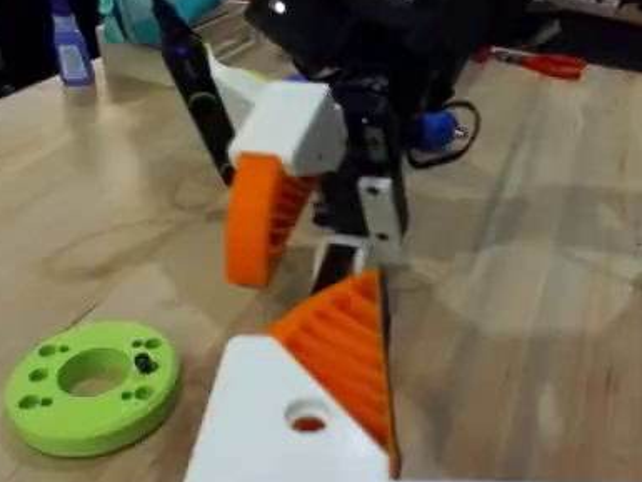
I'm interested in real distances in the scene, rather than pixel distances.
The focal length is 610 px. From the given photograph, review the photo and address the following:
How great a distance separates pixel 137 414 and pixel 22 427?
2.20 inches

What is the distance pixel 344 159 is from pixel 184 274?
173mm

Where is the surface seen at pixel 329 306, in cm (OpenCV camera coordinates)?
(0.2, 1.8, 16.3)

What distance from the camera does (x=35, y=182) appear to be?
0.56 meters

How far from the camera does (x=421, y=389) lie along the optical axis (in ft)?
1.21

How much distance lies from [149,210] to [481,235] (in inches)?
11.04

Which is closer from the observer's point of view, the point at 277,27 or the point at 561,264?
the point at 277,27

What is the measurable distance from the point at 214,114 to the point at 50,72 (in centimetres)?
234.2

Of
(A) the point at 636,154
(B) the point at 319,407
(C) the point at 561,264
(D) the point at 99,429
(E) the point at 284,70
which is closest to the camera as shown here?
(B) the point at 319,407

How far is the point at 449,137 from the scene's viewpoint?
613 millimetres

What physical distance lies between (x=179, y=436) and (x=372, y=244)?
159 mm

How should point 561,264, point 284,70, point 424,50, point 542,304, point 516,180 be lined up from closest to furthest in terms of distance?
point 424,50, point 542,304, point 561,264, point 516,180, point 284,70

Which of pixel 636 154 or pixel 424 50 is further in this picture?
pixel 636 154

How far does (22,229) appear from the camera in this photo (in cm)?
50.5

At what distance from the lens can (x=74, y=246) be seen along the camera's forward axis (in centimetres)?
48.7

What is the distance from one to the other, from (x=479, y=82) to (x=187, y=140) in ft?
1.31

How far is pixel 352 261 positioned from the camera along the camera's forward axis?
0.38 metres

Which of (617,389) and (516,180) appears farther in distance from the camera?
(516,180)

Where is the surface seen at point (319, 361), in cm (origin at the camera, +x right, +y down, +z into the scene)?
(0.0, 2.9, 14.6)

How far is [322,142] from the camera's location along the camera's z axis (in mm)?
317

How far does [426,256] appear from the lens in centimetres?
48.3

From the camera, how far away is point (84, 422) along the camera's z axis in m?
0.32

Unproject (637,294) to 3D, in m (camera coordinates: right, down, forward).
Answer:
(0.246, 0.041, 0.449)
